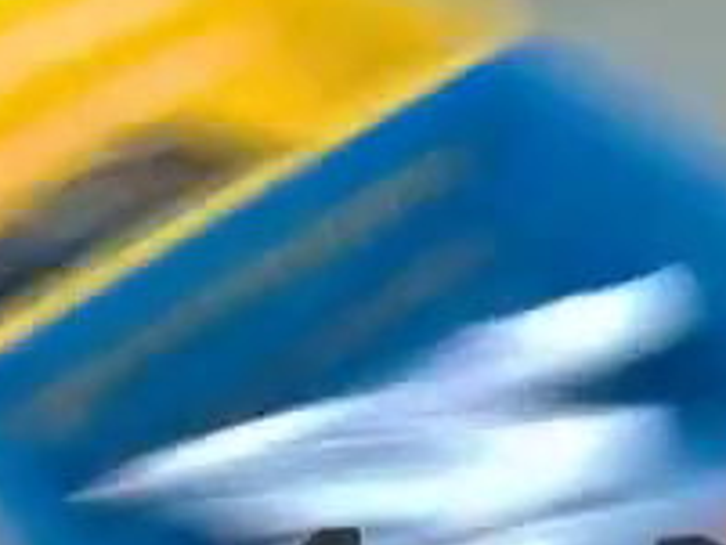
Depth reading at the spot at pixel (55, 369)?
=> 22.3 cm
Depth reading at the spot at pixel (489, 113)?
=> 24.6 cm
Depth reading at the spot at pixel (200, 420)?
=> 25.1 cm
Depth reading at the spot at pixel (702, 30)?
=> 155.9 cm
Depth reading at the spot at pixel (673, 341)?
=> 22.5 cm
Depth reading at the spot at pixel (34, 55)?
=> 31.6 cm
